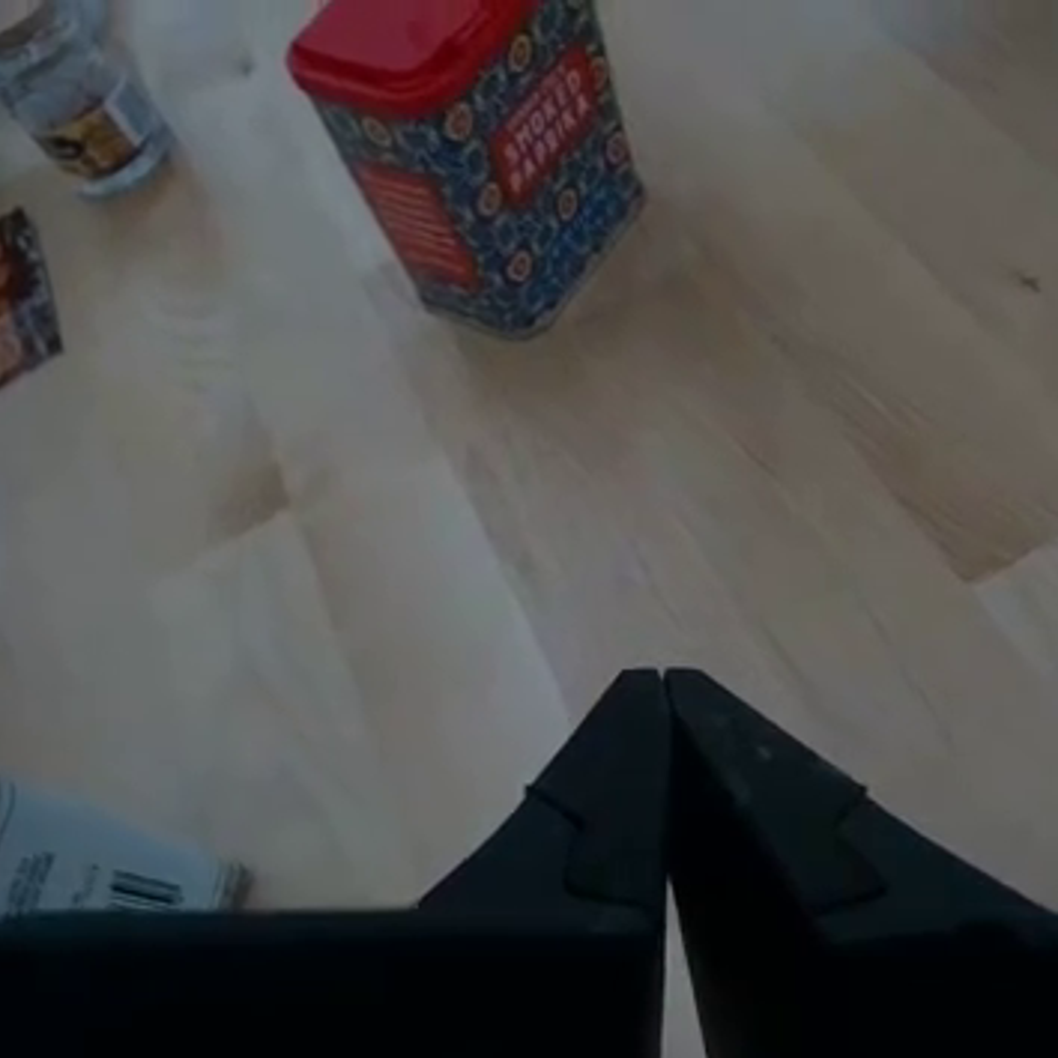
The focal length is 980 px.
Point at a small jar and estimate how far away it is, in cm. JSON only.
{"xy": [61, 70], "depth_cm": 31.0}
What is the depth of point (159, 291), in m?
0.316
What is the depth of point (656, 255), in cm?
27.2
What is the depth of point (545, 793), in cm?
7.4
